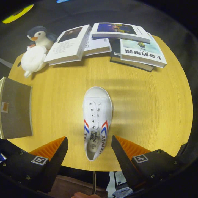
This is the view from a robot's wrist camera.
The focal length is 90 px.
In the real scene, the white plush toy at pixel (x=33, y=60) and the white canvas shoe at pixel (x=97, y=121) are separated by 0.38 metres, point to point.
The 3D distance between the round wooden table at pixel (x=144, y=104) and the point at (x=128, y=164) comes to 0.24 metres.
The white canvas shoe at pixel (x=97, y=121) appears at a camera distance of 0.23 metres.
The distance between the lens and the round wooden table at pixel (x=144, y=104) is 0.27 metres.
